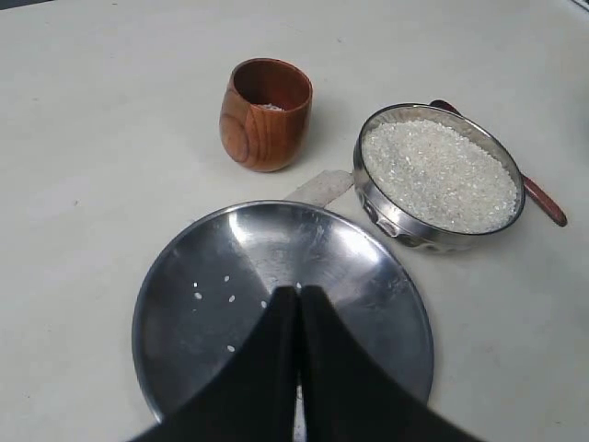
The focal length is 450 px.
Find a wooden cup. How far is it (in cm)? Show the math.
Location: (262, 138)
Edges: (255, 170), (274, 59)
Size in pixels = sqrt((274 - 255)^2 + (170 - 59)^2) = 113 px
Actual size: about 9.3 cm
Distance from the camera = focal length * actual size / size in pixels = 450 * 9.3 / 113 = 37.0 cm
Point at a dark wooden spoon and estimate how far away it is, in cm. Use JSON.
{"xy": [537, 193], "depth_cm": 44.5}
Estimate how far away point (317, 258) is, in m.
0.352
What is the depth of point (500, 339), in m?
0.348
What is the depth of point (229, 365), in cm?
7.9
